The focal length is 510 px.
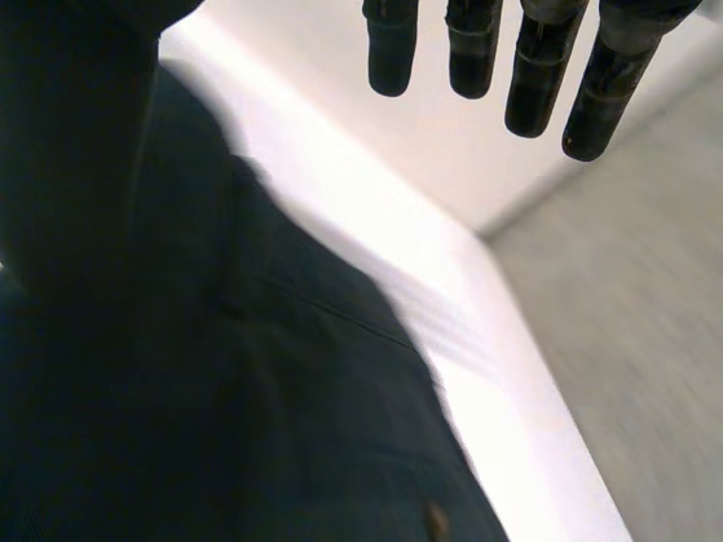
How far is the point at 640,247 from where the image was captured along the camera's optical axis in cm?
71.3

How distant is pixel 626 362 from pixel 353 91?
1.684 ft

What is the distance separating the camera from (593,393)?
66.8 centimetres

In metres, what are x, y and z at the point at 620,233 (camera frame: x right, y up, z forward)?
(0.384, 0.056, 0.747)

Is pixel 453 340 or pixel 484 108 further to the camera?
pixel 484 108

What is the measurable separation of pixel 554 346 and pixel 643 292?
14.1cm

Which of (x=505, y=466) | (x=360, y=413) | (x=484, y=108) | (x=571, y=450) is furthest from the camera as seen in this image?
(x=484, y=108)

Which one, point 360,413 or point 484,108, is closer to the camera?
point 360,413

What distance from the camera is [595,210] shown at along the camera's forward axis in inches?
31.41

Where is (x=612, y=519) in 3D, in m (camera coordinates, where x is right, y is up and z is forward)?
(0.282, -0.279, 0.559)

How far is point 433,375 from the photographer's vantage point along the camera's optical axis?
0.463 metres

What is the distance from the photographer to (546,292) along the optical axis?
793mm

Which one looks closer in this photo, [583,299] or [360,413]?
[360,413]

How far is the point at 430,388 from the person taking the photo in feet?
1.427

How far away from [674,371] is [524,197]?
0.384m

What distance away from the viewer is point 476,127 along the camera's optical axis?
0.774m

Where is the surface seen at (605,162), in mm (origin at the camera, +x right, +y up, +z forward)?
(400, 178, 823)

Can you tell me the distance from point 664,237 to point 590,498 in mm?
372

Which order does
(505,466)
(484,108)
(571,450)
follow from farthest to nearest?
(484,108) > (571,450) > (505,466)

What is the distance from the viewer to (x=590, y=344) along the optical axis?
701 millimetres

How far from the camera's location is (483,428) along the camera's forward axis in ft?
1.528

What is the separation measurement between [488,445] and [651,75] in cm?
64.0

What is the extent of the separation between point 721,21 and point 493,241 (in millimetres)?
466
